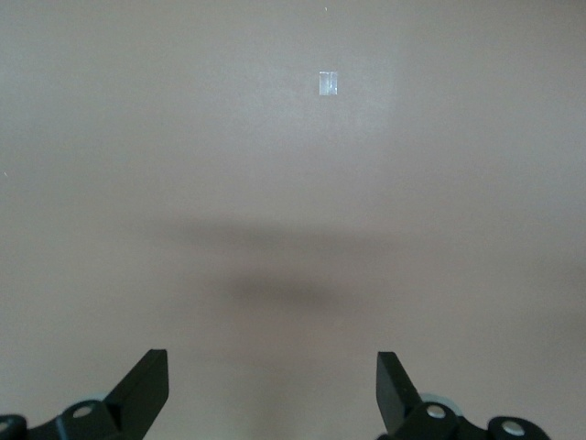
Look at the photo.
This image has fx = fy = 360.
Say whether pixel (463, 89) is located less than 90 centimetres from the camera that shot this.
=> yes
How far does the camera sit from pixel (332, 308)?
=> 54.2 centimetres
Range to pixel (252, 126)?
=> 48.7 centimetres
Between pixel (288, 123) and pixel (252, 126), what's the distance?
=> 5.1 centimetres
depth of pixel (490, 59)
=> 46.5 centimetres
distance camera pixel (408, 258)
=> 52.5 centimetres
